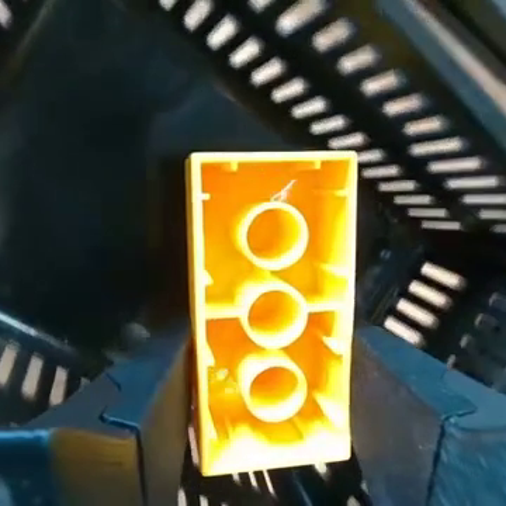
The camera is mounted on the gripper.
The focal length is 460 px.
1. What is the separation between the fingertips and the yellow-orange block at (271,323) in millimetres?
14
